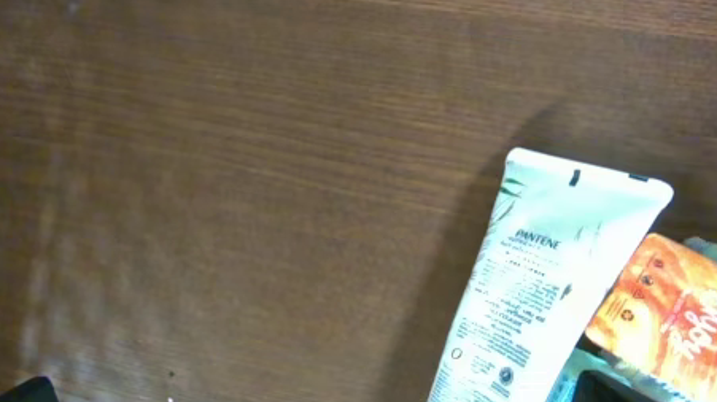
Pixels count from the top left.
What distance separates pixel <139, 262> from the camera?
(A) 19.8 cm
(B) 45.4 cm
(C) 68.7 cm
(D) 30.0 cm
D
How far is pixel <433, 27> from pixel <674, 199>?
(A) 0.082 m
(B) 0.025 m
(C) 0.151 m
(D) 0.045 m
C
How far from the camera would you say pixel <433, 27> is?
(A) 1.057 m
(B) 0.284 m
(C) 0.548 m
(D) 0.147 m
B
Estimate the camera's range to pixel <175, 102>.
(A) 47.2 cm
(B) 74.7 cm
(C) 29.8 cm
C
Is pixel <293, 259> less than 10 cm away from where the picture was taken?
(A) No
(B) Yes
A
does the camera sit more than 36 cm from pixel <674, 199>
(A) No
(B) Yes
A
